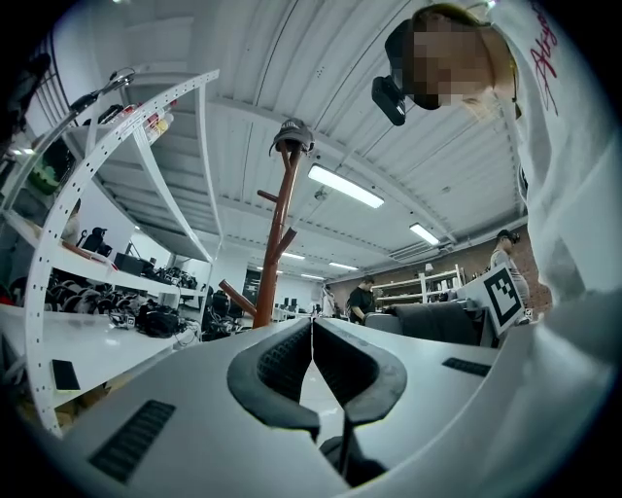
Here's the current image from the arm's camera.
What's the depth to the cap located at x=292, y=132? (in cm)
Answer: 37.8 cm
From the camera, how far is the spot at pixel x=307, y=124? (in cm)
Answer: 142.0 cm
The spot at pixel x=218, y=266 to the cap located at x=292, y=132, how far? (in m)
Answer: 5.851 m
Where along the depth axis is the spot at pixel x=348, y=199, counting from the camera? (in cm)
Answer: 256.3 cm
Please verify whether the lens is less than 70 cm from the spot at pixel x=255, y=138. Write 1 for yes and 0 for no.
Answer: 0
